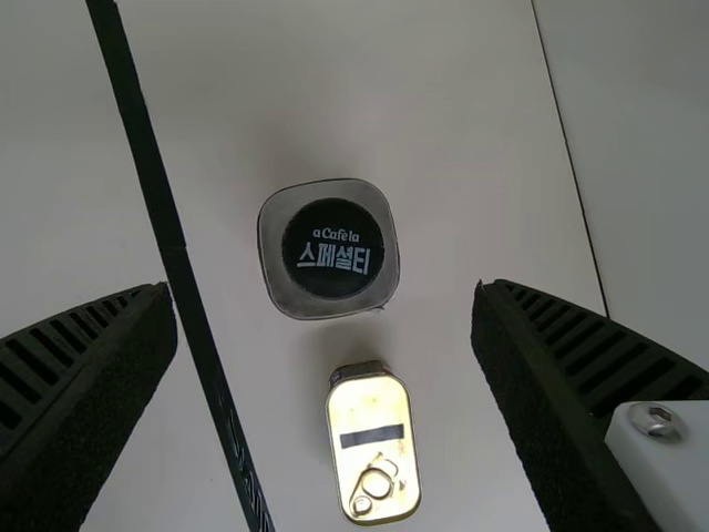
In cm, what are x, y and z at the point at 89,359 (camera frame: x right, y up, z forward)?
(-5.0, -1.8, 8.1)

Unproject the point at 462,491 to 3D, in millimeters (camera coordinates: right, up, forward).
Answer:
(85, -180, 344)

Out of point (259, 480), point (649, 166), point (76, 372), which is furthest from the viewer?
point (259, 480)

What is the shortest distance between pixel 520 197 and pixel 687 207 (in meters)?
0.109

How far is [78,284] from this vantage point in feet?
1.022

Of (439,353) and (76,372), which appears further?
(439,353)

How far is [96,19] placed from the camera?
12.06 inches

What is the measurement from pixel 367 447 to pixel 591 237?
0.783 feet

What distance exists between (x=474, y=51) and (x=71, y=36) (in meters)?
0.294

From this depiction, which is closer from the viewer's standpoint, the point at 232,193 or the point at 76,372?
the point at 76,372

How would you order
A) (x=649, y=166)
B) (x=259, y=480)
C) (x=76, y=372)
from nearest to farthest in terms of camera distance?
(x=76, y=372) < (x=649, y=166) < (x=259, y=480)

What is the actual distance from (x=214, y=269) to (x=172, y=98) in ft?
0.420

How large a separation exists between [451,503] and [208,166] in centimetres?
32.1

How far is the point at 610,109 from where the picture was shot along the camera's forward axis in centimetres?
29.6

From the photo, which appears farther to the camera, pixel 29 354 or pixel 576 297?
pixel 576 297

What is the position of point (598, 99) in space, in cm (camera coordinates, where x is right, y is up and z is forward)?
(17.2, 11.7, 30.4)

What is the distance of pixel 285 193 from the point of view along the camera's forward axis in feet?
0.667

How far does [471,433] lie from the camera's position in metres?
0.343

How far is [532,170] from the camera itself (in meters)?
0.340

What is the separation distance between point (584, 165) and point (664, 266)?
9.6 cm

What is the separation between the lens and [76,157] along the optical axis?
308mm

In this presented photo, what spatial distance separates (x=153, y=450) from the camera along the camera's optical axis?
1.053 ft

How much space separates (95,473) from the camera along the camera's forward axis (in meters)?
0.077
